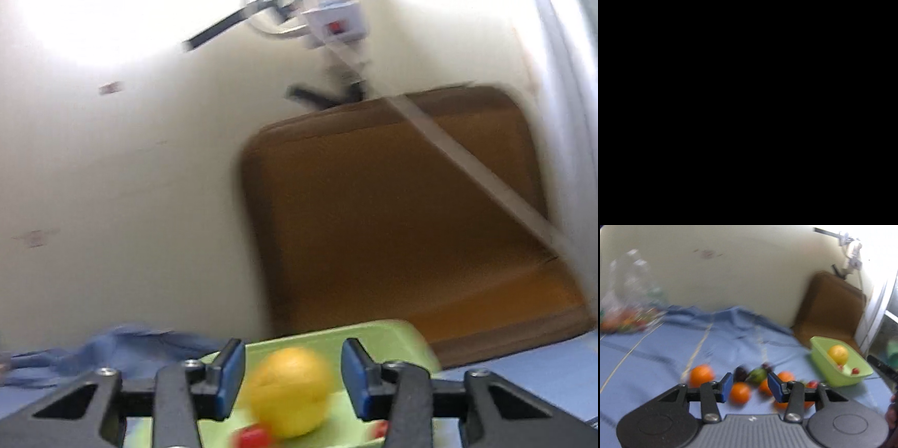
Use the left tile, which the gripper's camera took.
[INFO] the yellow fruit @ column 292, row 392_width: 63 mm.
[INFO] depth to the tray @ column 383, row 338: 307 mm.
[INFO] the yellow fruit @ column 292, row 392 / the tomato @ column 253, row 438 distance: 39 mm.
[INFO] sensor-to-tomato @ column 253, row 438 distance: 224 mm.
